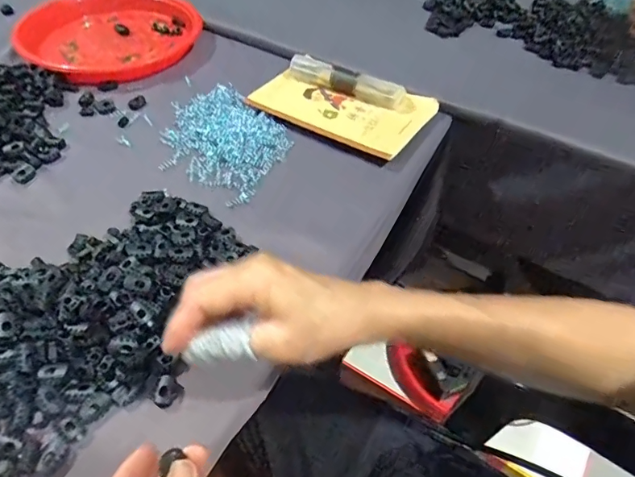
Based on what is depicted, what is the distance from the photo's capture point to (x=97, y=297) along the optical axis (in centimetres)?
36.6

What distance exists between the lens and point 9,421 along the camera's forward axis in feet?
1.06

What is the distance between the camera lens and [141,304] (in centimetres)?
37.2

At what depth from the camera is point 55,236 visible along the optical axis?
455 mm

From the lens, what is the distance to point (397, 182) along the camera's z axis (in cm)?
53.7

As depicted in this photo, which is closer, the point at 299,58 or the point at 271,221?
the point at 271,221

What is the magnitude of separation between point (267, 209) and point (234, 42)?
0.36 m

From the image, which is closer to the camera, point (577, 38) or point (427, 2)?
point (577, 38)

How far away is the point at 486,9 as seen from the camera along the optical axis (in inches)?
31.35

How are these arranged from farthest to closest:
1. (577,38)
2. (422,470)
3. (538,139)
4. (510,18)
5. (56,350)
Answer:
(510,18) → (577,38) → (538,139) → (422,470) → (56,350)

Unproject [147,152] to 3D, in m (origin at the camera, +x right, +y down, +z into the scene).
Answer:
(-0.198, -0.100, 0.542)

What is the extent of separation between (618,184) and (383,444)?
0.41 metres

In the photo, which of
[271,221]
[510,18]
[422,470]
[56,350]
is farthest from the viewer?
[510,18]

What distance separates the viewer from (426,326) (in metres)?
0.29

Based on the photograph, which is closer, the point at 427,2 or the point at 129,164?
the point at 129,164

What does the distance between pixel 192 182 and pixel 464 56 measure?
0.60 metres

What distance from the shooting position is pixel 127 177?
518mm

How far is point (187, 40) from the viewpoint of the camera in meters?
0.72

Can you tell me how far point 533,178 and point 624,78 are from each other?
21.9cm

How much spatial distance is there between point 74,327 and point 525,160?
21.63 inches

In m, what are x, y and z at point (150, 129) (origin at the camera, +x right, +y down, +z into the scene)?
(-0.205, -0.134, 0.570)

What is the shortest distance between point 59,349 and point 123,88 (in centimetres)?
40.2

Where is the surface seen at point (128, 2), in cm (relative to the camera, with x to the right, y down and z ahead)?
(-29.1, -36.3, 71.5)
